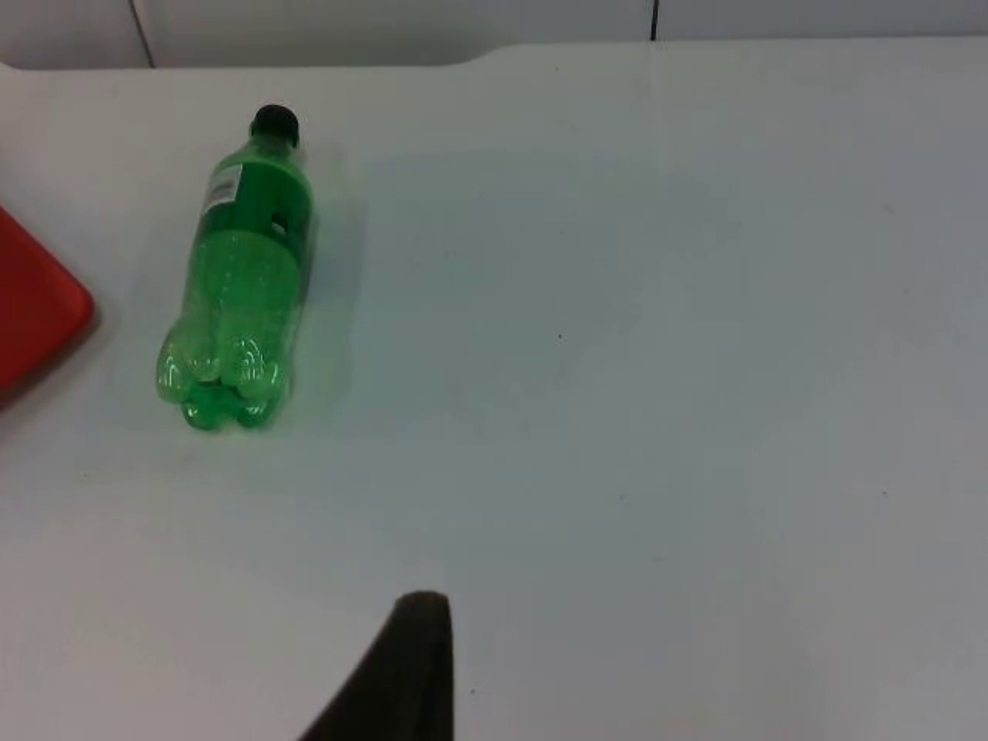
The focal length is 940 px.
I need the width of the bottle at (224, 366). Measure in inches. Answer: About 2.4 inches
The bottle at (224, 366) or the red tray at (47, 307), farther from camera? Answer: The red tray
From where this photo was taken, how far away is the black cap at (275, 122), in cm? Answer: About 59.8 centimetres
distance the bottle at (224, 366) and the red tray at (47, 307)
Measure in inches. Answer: About 6.1 inches
